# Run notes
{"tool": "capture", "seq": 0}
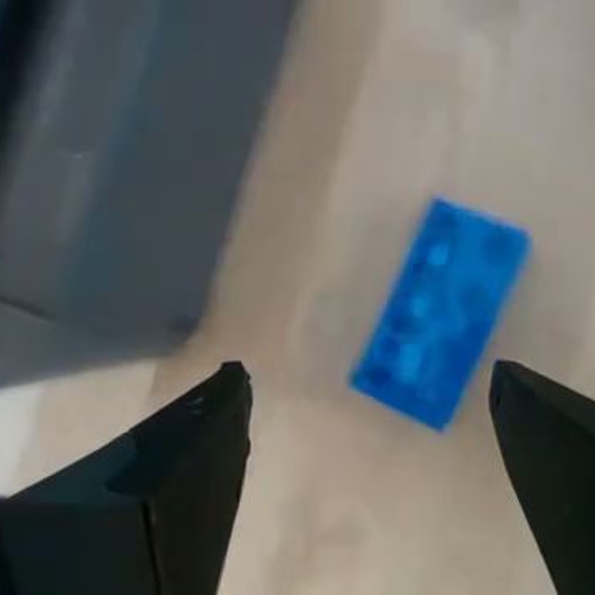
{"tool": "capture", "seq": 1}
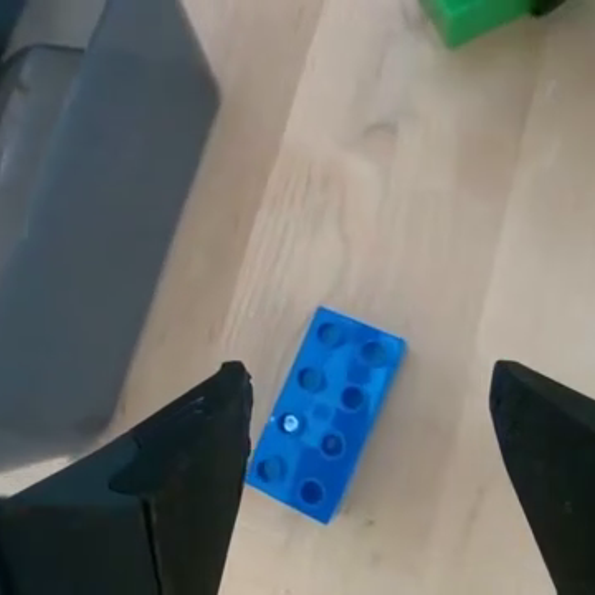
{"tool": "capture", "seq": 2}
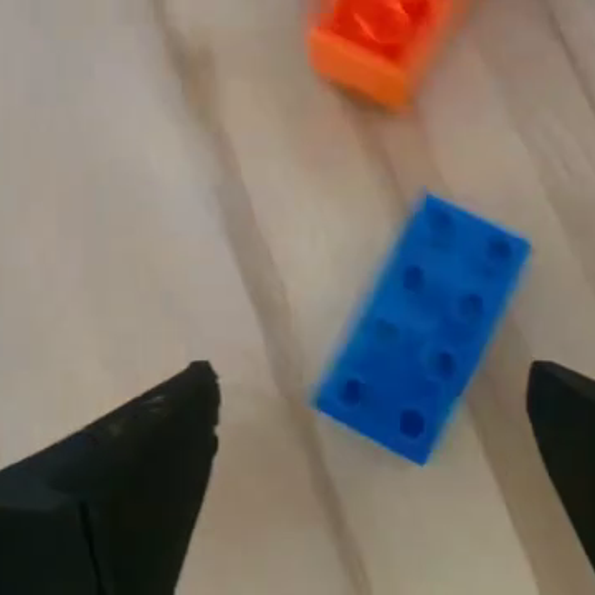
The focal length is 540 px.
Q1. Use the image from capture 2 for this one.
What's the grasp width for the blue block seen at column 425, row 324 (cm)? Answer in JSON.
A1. {"answer_cm": 3.2}

